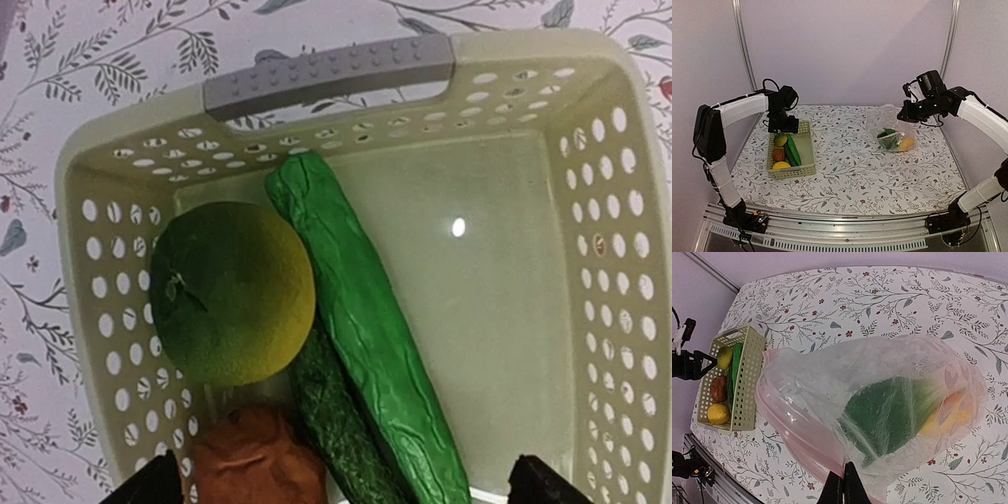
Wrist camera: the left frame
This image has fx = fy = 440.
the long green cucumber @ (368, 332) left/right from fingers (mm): right by 9
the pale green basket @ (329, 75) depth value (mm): 123
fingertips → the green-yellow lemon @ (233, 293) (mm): 73
